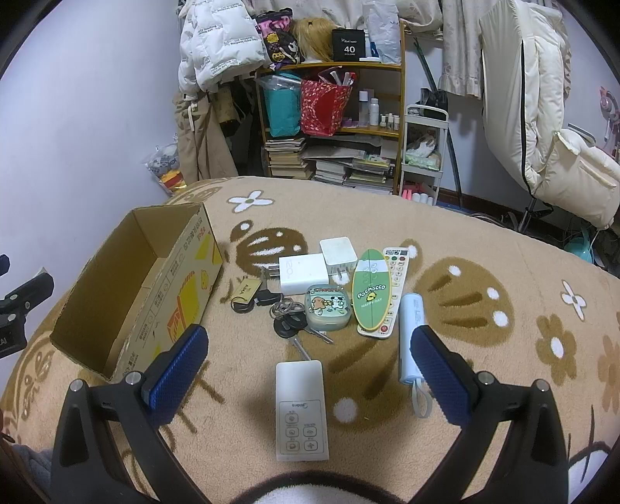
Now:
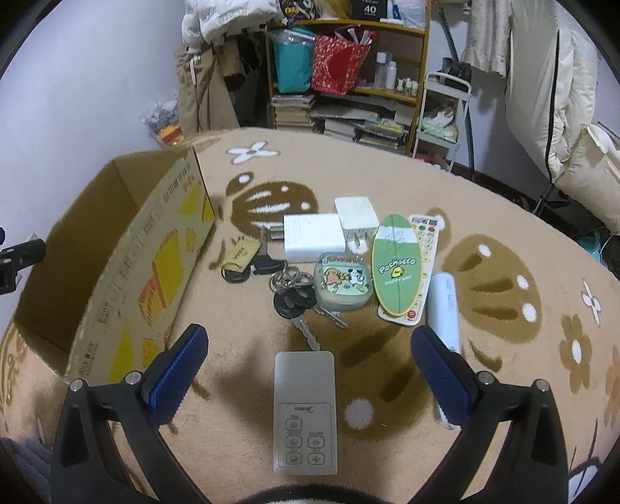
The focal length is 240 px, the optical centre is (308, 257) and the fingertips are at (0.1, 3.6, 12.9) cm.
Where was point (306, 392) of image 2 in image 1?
[301, 392]
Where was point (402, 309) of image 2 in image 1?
[374, 325]
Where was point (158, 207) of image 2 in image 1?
[180, 254]
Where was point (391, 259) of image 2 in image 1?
[367, 287]
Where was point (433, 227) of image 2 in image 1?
[404, 257]
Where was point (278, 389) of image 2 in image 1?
[278, 391]
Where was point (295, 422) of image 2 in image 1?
[292, 416]
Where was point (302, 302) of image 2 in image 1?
[295, 324]
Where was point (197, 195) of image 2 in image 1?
[208, 242]
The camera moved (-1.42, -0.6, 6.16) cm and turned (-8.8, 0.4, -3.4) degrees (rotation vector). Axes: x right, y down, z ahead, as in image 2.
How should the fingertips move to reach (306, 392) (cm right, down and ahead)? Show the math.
Match in image 1: (301, 392)
Lens distortion: too large to triangulate
Estimated depth: about 16.4 cm
Right of the camera: about -0.1 cm
Down from the camera: about 10.4 cm
From the fingertips = (right, down, depth) - fingertips = (-0.1, 10.4, 16.4) - (0.1, 3.6, 12.9) = (-0.2, 6.8, 3.5) cm
Is that point where the fingertips would close? no
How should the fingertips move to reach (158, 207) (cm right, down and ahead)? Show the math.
Match in image 1: (180, 254)
Lens distortion: too large to triangulate
Estimated depth: about 17.1 cm
Right of the camera: about -12.7 cm
Down from the camera: about -4.2 cm
From the fingertips = (right, down, depth) - fingertips = (-12.7, -4.2, 17.1) - (0.1, 3.6, 12.9) = (-12.8, -7.8, 4.2) cm
Is that point where the fingertips would close? no
